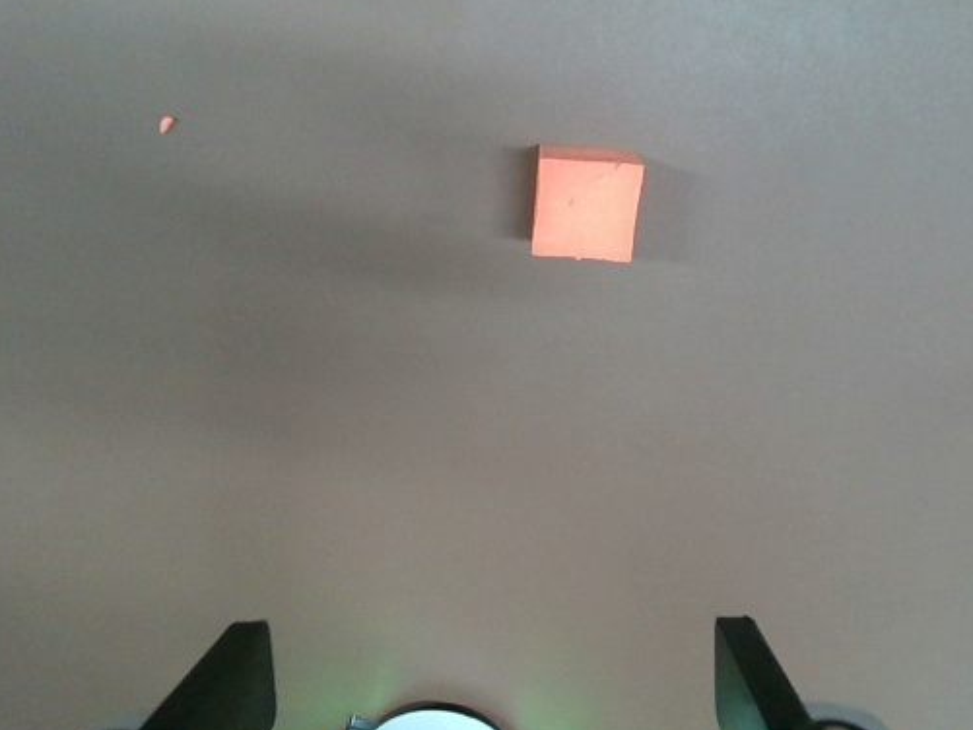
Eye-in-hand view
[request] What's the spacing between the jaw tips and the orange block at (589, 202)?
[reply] Distance from the claw tips to the orange block at (589, 202) is estimated at 0.32m.
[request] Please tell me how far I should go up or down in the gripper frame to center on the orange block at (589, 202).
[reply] The gripper's vertical error to the orange block at (589, 202), expressed in its own frame, is 0.12m up.
